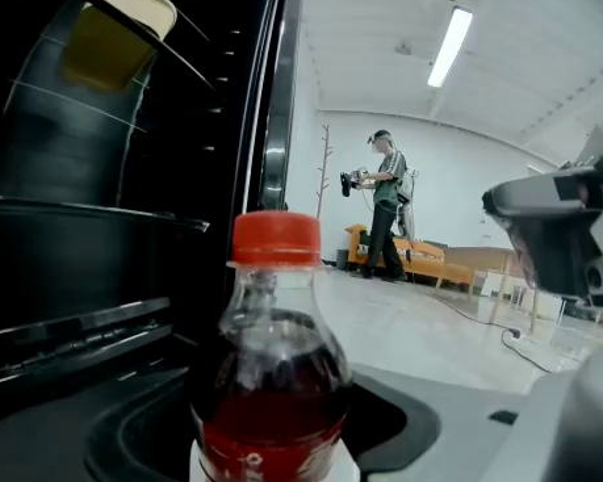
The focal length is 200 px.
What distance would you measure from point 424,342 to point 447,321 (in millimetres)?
479

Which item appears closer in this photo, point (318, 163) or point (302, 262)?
point (302, 262)

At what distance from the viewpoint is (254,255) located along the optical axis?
0.280ft

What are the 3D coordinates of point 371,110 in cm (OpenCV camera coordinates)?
(126.6, -229.0, 322.9)

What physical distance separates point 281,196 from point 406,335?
26.68 inches

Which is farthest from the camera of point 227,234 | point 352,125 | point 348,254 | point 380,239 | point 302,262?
point 352,125

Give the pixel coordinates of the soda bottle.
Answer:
(271, 373)

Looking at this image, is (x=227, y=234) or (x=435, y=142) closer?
(x=227, y=234)

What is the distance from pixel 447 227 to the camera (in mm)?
3026

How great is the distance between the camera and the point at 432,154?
122.48 inches

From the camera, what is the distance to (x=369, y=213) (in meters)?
3.258

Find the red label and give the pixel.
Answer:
(264, 459)

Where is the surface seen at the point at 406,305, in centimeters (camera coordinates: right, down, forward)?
(67.1, 38.4, 115.8)

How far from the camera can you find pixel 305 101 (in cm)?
271.2

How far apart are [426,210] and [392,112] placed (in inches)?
70.26

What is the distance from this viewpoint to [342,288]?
4.688ft

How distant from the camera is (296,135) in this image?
96.75 inches

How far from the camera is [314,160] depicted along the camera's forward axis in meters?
3.381

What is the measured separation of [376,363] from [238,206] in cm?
46.8
